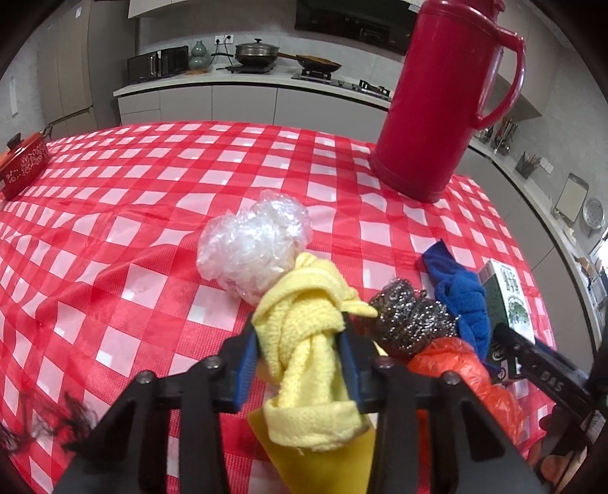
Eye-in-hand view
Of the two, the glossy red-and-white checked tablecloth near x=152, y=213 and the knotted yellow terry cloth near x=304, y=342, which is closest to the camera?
The knotted yellow terry cloth is in front.
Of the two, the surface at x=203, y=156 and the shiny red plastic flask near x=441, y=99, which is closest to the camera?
The shiny red plastic flask near x=441, y=99 is in front.
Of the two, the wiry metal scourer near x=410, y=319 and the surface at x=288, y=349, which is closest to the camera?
The surface at x=288, y=349 is in front.
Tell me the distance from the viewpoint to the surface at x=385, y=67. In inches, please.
Depth: 51.6 inches.
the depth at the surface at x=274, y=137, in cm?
34.7 centimetres or so.
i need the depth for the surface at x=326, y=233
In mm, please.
About 219 millimetres from the camera.
